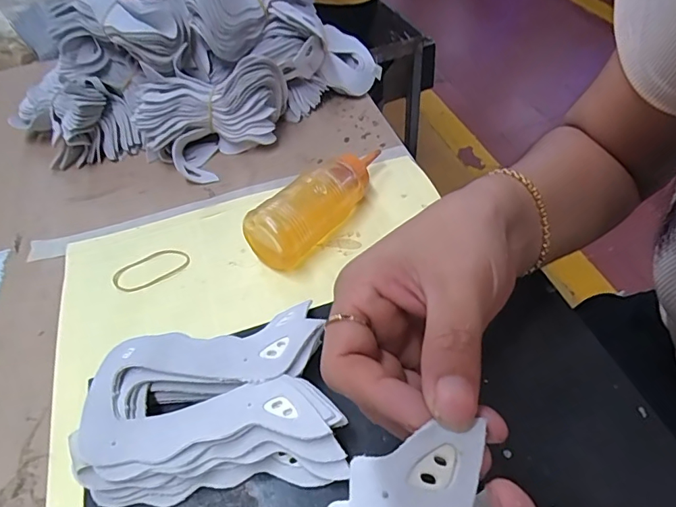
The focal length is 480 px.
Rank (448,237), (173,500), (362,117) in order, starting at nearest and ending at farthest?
(448,237) < (173,500) < (362,117)

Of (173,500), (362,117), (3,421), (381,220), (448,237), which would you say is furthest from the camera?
(362,117)

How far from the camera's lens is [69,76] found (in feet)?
1.526

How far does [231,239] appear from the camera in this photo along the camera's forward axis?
1.308 feet

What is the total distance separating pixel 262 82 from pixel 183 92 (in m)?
0.073

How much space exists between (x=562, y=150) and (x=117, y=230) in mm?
359

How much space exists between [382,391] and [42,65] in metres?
0.682

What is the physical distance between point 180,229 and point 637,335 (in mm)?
379

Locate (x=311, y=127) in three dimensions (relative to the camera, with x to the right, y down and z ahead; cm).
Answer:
(-2.7, -13.1, 50.2)

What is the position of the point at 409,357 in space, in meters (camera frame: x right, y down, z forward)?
(0.031, 0.044, 0.205)

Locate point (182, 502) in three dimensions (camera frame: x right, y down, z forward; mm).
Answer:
(-81, 129, 248)

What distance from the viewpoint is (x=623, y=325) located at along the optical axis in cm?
39.2

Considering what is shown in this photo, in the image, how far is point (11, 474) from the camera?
0.286m

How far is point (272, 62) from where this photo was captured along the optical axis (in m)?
0.455

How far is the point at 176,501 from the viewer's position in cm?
24.8

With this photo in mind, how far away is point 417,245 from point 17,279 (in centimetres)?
34.4

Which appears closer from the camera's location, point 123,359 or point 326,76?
point 123,359

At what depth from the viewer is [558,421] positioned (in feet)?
0.870

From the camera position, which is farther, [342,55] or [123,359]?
[342,55]

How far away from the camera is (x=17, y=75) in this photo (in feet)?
2.029

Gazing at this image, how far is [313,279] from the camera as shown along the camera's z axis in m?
0.364

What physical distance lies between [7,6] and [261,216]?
610mm

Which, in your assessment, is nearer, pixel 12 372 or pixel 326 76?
pixel 12 372
